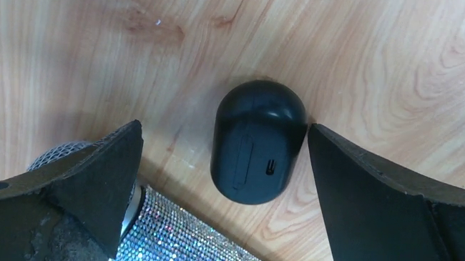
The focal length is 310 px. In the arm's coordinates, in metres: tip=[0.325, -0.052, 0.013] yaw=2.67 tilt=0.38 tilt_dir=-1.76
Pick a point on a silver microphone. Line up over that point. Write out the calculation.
Silver microphone: at (166, 235)
Spot straight below the gripper: (225, 128)
Offset right in the picture ≈ -0.027 m
Offset up in the picture ≈ -0.049 m
Picture right, in the arm's axes = (cos(yaw), sin(yaw)) = (cos(2.67), sin(2.67)) = (-0.891, 0.454)
Picture up, in the arm's axes = (-sin(yaw), cos(yaw)) = (-0.454, -0.891)
Move = offset right * picture right + offset up * picture up = -0.027 * (-0.891, 0.454) + (-0.049) * (-0.454, -0.891) = (0.046, 0.031) m
Goal = tip + move = (0.325, -0.052) + (0.046, 0.031) = (0.371, -0.021) m
Distance to move = sqrt(0.046^2 + 0.031^2) = 0.055 m
Lined up before the move (within 0.02 m)? 0.055 >= 0.02, so no
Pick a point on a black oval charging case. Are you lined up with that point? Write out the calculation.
Black oval charging case: at (261, 116)
Spot straight below the gripper: (225, 128)
Offset right in the picture ≈ 0.015 m
Offset up in the picture ≈ 0.020 m
Picture right, in the arm's axes = (cos(yaw), sin(yaw)) = (cos(2.67), sin(2.67)) = (-0.891, 0.454)
Picture up, in the arm's axes = (-sin(yaw), cos(yaw)) = (-0.454, -0.891)
Move = offset right * picture right + offset up * picture up = 0.015 * (-0.891, 0.454) + 0.020 * (-0.454, -0.891) = (-0.022, -0.011) m
Goal = tip + move = (0.325, -0.052) + (-0.022, -0.011) = (0.303, -0.063) m
Distance to move = sqrt((-0.022)^2 + (-0.011)^2) = 0.025 m
Lined up (within 0.02 m)? 0.025 >= 0.02, so no
